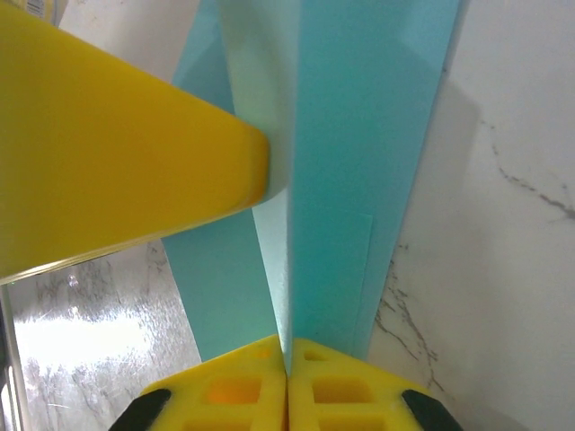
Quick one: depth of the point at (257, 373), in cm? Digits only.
7
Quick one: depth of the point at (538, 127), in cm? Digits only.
7
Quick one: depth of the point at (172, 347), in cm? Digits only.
14
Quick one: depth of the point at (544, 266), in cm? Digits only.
6
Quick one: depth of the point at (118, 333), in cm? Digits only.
17
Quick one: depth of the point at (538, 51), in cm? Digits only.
7
